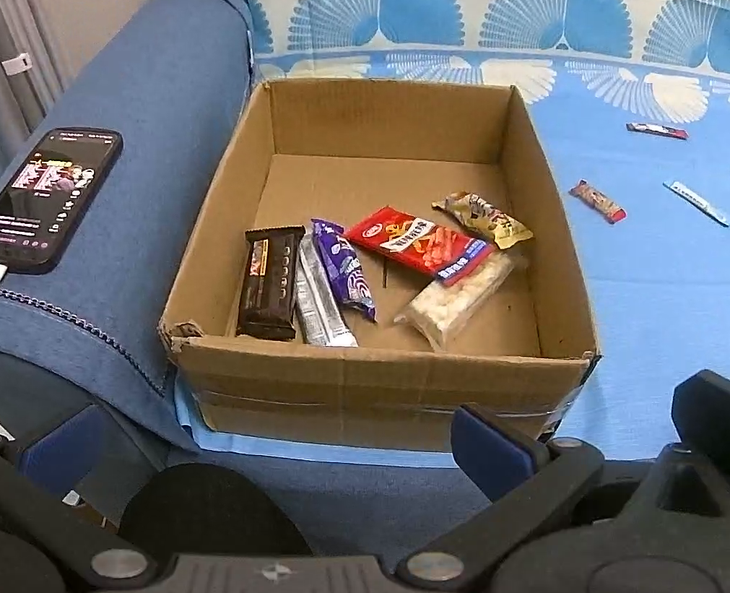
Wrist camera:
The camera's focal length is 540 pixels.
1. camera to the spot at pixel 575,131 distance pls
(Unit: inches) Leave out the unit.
27.1
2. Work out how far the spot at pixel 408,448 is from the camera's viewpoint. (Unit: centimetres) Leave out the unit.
40.4
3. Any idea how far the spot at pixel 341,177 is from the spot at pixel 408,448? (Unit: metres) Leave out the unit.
0.311
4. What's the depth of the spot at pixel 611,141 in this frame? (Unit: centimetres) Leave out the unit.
67.1
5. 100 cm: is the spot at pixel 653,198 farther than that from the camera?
No.
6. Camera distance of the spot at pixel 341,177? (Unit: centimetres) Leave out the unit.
58.2
